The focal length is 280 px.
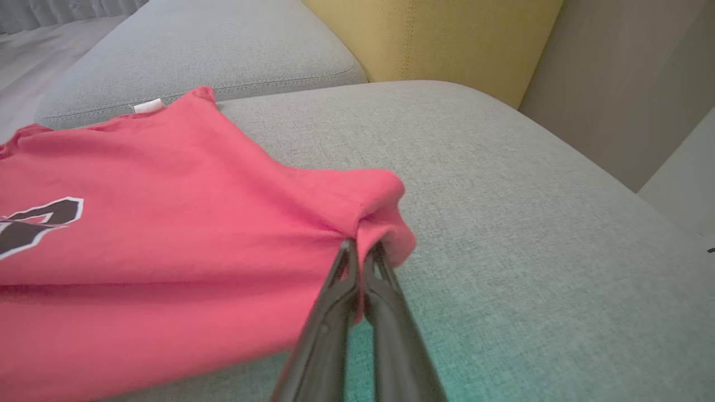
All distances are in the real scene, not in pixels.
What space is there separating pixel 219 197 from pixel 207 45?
44.6 centimetres

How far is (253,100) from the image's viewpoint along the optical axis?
0.31m

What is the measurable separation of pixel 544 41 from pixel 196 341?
25.60 inches

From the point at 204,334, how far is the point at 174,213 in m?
0.08

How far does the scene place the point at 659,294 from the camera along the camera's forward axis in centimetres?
14.5

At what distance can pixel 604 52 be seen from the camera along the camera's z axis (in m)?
0.42

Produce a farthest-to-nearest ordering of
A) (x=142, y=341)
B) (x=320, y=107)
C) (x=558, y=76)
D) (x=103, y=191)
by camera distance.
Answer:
(x=558, y=76) > (x=320, y=107) > (x=103, y=191) > (x=142, y=341)

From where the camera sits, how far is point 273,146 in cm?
21.9

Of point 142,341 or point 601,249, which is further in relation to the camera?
point 601,249

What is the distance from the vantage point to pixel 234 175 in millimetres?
181

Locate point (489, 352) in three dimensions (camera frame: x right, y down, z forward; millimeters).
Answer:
(59, 58, 122)

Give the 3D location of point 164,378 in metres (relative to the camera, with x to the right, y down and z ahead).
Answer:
(-0.077, 0.062, 0.107)

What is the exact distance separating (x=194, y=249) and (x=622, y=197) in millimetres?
296

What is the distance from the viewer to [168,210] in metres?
0.16

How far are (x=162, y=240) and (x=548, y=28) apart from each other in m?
0.63

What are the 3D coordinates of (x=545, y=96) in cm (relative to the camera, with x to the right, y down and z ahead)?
(36.5, -24.6, 52.3)

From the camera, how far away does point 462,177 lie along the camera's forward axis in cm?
20.2

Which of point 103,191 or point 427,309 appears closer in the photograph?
point 427,309

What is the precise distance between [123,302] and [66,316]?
0.079ft

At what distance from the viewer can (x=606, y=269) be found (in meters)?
0.15

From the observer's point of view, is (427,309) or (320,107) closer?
(427,309)

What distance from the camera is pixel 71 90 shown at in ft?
1.28

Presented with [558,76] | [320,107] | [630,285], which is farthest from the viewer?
[558,76]
